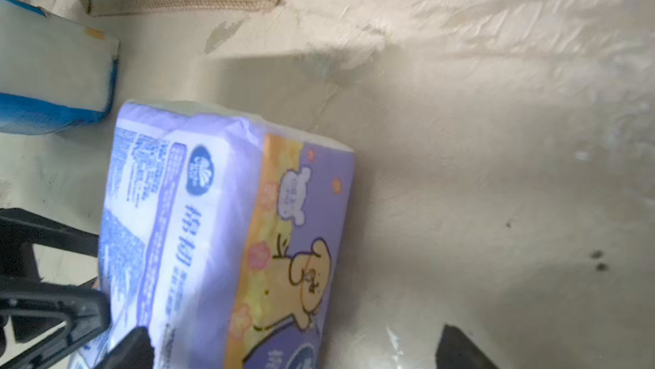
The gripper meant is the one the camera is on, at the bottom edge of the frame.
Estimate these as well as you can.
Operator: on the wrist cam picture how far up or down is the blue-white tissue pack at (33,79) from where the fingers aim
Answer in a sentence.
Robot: Shift 2 cm up to line up.
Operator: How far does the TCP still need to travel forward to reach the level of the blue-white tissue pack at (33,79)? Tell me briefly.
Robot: Around 17 cm forward.
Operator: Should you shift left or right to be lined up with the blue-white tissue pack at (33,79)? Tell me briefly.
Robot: Looks like left.
